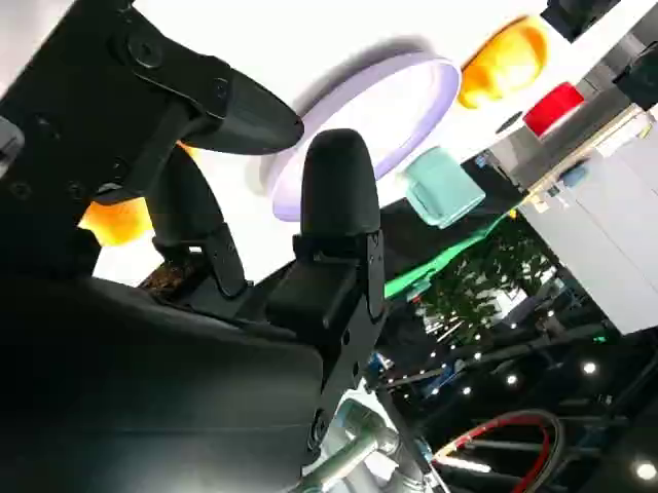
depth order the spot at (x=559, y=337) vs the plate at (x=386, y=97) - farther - The spot at (x=559, y=337).
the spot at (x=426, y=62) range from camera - 0.26 m.
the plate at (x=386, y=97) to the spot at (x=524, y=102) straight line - 0.44 m.
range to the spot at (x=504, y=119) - 0.67 m.
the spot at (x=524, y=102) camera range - 0.64 m.
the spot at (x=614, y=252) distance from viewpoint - 2.22 m.
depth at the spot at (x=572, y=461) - 3.44 m.
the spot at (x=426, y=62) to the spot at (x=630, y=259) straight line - 2.47 m.
